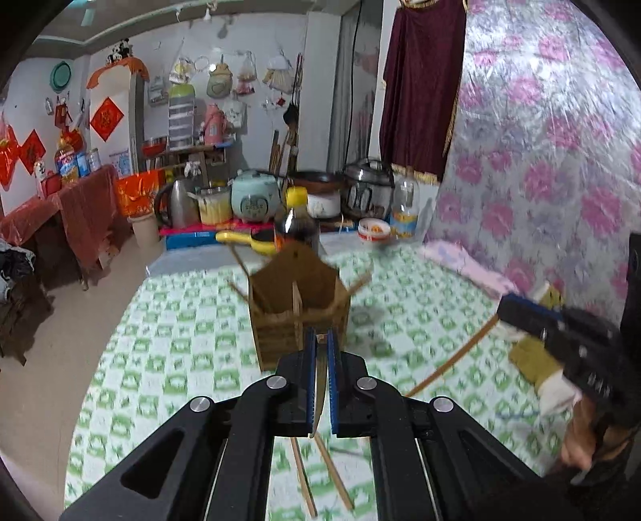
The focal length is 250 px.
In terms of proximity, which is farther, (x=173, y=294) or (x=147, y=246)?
(x=147, y=246)

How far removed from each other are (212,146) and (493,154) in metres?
1.996

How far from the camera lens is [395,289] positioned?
0.625 m

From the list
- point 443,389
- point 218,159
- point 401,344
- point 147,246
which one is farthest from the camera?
point 218,159

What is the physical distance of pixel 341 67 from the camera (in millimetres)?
1733

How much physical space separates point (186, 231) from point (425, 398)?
1.048 metres

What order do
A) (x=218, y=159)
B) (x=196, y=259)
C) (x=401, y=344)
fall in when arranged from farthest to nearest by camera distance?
(x=218, y=159) > (x=196, y=259) > (x=401, y=344)

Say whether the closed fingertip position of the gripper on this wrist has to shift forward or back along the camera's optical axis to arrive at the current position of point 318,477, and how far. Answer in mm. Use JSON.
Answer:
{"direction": "forward", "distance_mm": 98}

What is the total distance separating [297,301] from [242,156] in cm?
236.6

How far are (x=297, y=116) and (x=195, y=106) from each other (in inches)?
40.17

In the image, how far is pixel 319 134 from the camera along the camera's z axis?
2.110m

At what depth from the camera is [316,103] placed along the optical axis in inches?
75.64

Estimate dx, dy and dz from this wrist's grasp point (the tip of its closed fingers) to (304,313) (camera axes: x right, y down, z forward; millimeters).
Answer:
(-25, 22, 214)

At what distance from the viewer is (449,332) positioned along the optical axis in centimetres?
47.8

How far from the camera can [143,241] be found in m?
1.646

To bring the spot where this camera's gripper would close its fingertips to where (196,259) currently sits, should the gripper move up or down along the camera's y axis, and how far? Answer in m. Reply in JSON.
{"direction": "up", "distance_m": 0.080}

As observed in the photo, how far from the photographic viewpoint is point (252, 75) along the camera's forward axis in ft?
5.697

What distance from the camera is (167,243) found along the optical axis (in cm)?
94.1

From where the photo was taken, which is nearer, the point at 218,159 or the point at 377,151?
the point at 377,151

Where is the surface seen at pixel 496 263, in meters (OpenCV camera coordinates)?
(0.552, -0.032, 0.639)

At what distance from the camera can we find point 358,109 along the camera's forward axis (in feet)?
6.661

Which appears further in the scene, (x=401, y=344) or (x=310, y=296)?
(x=401, y=344)

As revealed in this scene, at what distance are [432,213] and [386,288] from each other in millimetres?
520

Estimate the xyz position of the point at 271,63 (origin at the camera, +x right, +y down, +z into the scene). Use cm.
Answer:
(-48.0, -200.2, 169.0)

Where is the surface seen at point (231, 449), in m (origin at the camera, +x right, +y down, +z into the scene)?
(-0.024, 0.047, 0.050)

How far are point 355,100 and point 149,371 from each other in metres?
2.570

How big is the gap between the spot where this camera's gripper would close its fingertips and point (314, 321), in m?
0.228
